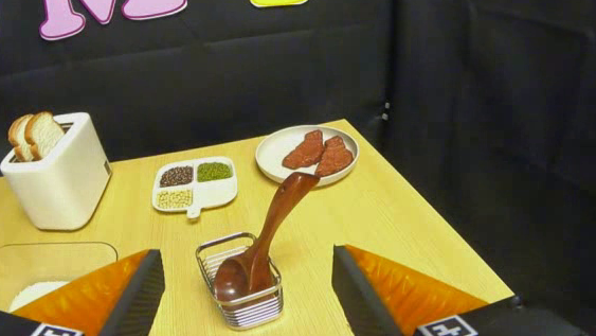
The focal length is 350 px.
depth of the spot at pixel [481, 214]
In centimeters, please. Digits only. 86.3
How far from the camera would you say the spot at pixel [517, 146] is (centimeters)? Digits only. 70.9
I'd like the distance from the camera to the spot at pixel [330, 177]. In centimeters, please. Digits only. 59.8
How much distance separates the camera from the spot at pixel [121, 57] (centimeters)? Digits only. 67.2
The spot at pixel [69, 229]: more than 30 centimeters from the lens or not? yes
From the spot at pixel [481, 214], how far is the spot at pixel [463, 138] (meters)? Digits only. 0.253
